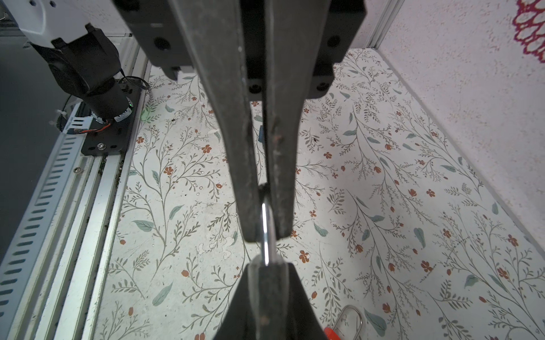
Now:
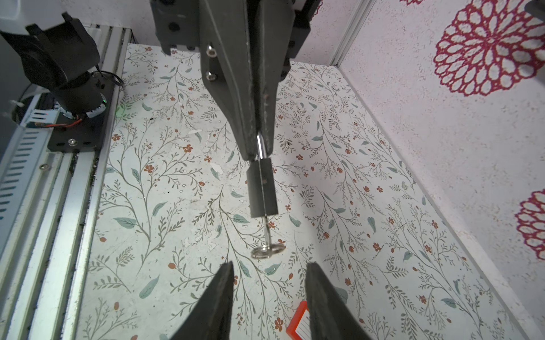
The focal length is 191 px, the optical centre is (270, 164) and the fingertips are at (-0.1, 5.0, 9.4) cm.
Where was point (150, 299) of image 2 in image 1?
[162, 307]
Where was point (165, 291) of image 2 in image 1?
[177, 300]
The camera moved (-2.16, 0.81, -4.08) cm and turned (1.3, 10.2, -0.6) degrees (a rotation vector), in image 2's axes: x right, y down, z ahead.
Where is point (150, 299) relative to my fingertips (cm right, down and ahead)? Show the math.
In image 1: (162, 307)
Lens distortion: small
Without the rotation = (162, 307) rotated by (-1.3, -10.2, 0.6) degrees = (107, 332)
Parallax in x = 107 - 150 = -43 px
Pixels from centre = 107 - 270 = -163 px
Depth = (focal length × move right - pixels from centre × move ahead) / parallax = (191 × (-2.16) - (-163) × (-4.08)) / (-43) = (-412.56 - 665.04) / (-43) = -1077.6 / (-43) = 25.1 cm
Right of the camera ≈ -15.9 cm
Down from the camera ≈ 16.7 cm
Offset = (right, down, depth) - fingertips = (-15.9, 16.7, 25.1) - (-0.1, 5.0, 9.4) = (-15.8, 11.7, 15.7) cm
Would the fingertips close on that exact spot? no
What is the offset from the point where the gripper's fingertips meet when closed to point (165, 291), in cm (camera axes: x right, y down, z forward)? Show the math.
In image 1: (177, 300)
Lens distortion: small
Without the rotation = (177, 300) rotated by (-1.3, -10.2, 0.6) degrees = (126, 322)
Parallax in x = 126 - 165 = -39 px
Pixels from centre = 126 - 270 = -144 px
Depth = (focal length × move right - pixels from centre × move ahead) / parallax = (191 × (-2.16) - (-144) × (-4.08)) / (-39) = (-412.56 - 587.52) / (-39) = -1000.08 / (-39) = 25.6 cm
Right of the camera ≈ -14.2 cm
Down from the camera ≈ 16.1 cm
Offset = (right, down, depth) - fingertips = (-14.2, 16.1, 25.6) - (-0.1, 5.0, 9.4) = (-14.1, 11.1, 16.2) cm
Would the fingertips close on that exact spot? no
